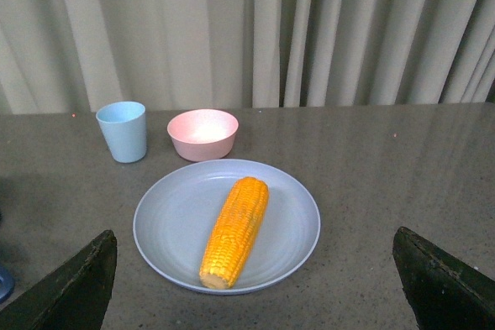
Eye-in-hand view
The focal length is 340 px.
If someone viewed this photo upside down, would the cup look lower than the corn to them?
yes
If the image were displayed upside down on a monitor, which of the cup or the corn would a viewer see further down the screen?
the cup
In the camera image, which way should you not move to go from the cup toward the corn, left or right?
left
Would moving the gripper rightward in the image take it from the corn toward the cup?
no
